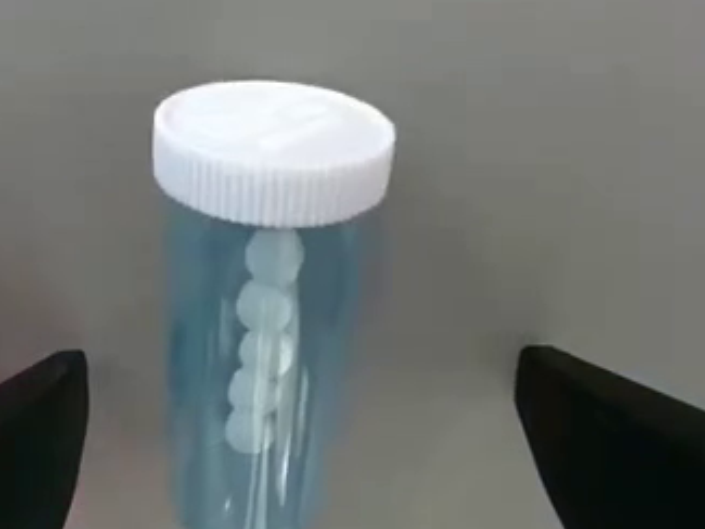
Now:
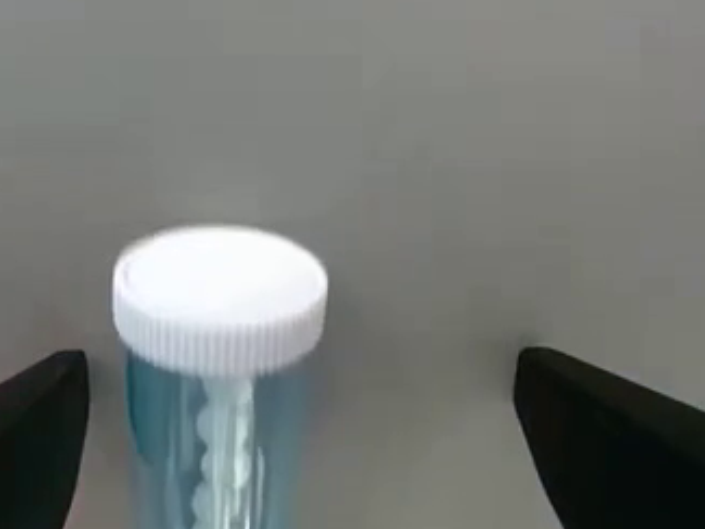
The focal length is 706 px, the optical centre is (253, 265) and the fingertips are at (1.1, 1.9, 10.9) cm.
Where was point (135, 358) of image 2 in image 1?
[178, 206]
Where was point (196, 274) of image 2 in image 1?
[246, 117]
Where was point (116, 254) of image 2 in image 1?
[154, 104]
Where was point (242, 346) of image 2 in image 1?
[298, 195]
